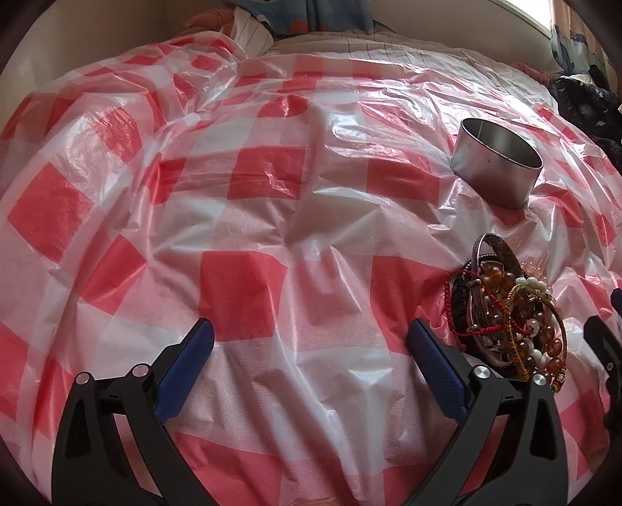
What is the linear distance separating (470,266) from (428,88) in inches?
14.55

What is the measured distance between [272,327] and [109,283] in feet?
0.391

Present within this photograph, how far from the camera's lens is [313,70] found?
36.8cm

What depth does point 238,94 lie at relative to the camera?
33.2 centimetres

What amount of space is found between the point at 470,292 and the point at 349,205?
3.53 inches

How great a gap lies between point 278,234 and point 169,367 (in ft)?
0.336

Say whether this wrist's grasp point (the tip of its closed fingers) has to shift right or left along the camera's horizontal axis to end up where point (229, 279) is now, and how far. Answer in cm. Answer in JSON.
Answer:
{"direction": "left", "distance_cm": 4.4}

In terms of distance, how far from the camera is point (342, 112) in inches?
7.83

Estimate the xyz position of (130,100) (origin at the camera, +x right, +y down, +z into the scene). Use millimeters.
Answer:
(-199, -171, 169)

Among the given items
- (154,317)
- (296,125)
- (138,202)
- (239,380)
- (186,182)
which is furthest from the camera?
(296,125)

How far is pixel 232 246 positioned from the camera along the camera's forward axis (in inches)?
5.74

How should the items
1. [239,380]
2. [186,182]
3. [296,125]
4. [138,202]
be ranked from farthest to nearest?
[296,125] → [186,182] → [138,202] → [239,380]

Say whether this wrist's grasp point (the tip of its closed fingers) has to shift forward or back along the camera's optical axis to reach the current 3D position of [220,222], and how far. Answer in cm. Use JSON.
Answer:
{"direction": "forward", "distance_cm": 2.7}

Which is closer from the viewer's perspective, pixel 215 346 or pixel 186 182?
pixel 215 346

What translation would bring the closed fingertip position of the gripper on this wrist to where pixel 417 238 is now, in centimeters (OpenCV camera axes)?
(6.7, -4.4, 0.7)

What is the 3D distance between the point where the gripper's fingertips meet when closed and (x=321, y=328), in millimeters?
25

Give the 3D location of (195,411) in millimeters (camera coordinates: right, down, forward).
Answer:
(-52, 73, 84)

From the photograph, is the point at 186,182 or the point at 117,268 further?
the point at 186,182

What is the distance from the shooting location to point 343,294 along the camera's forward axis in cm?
11.8

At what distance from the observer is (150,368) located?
0.209 feet

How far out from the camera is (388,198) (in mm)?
152

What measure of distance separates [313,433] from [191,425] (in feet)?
0.186

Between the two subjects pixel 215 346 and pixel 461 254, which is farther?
pixel 461 254

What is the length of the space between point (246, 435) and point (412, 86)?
47.0 centimetres

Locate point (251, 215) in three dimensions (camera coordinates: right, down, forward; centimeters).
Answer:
(-3.9, -2.6, 15.9)

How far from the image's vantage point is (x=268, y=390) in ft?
0.290

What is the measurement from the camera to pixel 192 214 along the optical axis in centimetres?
16.3
